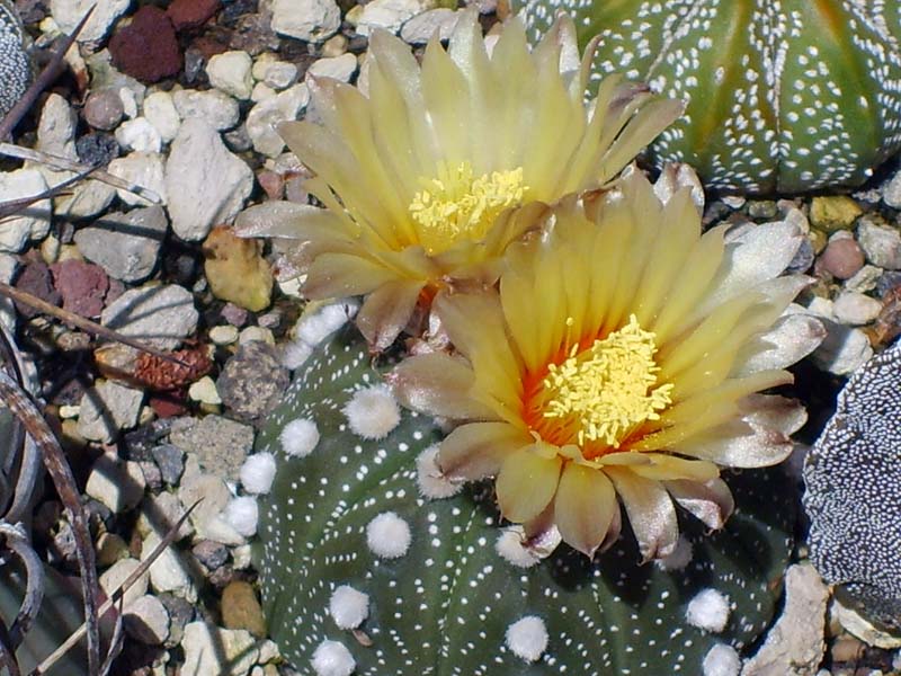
Measured from the camera, the gray pebble at [153, 314] is 365 mm away.
The distance from the camera to the flower petal at [438, 387] comes out to 265 mm.
From the viewpoint of this photo, the orange flower center at [599, 392] is 284 mm away.
As the crow flies, the reddish brown rock at [146, 46] to the yellow cactus flower at [447, 163] is 107 mm.
Out of the yellow cactus flower at [447, 163] and the reddish brown rock at [146, 46], closest to the camera is the yellow cactus flower.
The direct distance between the gray pebble at [153, 314] and the flower petal at [438, 387] works out to 113 mm.
In this image, the surface at [252, 121] is behind the surface at [724, 18] by roughly 58 mm.
The surface at [244, 147] and the surface at [383, 278] differ in depth, and the closer of them is the surface at [383, 278].
